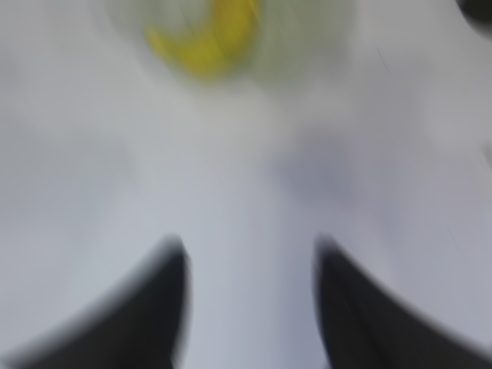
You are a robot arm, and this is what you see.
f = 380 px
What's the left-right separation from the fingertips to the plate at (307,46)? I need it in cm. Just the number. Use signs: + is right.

+5.5

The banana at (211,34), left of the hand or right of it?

left

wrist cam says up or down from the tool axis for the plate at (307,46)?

up

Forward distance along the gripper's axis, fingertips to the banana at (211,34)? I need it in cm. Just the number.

22.0

